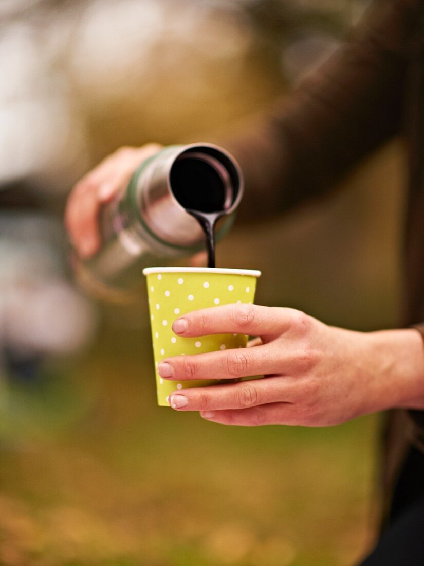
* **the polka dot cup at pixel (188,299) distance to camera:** 50.3 cm
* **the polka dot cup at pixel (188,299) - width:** 7.1 cm
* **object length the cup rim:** 7.4 cm
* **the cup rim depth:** 49.5 cm
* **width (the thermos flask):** 7.3 cm
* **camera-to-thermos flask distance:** 59.6 cm
